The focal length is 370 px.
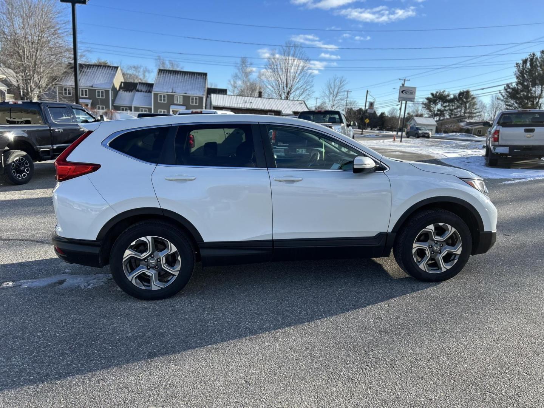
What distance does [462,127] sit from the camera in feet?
243

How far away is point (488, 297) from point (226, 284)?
268 cm

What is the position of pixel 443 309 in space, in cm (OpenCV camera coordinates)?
(160, 98, 342)

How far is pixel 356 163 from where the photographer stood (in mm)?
3557

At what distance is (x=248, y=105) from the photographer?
179 ft

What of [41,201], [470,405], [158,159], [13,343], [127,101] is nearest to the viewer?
[470,405]

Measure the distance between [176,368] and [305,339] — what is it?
101 centimetres

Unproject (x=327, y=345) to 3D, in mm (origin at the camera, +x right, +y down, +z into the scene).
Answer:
(435, 1109, 2889)

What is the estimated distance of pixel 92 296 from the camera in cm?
364

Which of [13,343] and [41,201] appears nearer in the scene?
[13,343]

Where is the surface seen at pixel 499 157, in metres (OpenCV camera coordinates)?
(7.89, -1.60, 12.73)

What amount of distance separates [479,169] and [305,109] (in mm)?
48665

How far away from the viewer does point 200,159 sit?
356 centimetres

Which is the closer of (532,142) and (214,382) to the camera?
(214,382)

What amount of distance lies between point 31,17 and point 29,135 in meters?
31.3

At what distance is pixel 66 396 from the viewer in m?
2.33

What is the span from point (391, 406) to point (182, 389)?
1.33m

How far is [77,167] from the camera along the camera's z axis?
3424mm

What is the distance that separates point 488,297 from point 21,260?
530 centimetres

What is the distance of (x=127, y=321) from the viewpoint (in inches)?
126

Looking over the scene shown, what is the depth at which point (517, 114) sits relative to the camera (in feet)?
39.8

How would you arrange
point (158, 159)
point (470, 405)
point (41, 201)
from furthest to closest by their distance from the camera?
1. point (41, 201)
2. point (158, 159)
3. point (470, 405)

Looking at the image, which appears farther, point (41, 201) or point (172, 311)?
point (41, 201)
